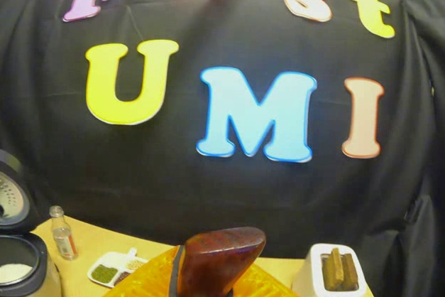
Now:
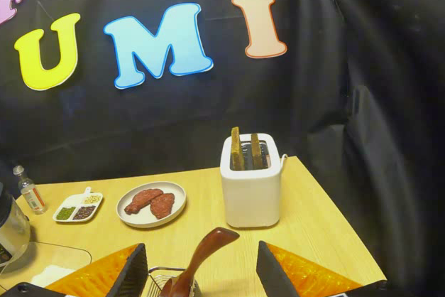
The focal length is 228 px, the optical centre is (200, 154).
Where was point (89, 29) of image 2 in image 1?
[183, 67]
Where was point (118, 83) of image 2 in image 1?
[202, 147]
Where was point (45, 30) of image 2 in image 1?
[129, 48]
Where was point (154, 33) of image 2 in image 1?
[259, 101]
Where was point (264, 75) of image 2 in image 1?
[349, 173]
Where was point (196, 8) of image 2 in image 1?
[312, 83]
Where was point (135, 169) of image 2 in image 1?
[184, 240]
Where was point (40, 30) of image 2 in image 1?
[124, 47]
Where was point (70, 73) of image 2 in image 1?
[148, 116]
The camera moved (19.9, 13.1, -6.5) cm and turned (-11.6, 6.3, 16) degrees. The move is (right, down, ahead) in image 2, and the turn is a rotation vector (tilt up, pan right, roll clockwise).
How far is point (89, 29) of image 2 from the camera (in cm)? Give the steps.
Match in image 1: (183, 67)
Lens distortion: too large to triangulate
Depth by eye: about 67.5 cm
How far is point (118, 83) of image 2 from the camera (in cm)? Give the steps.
Match in image 1: (202, 147)
Lens distortion: too large to triangulate
Depth by eye: about 76.1 cm
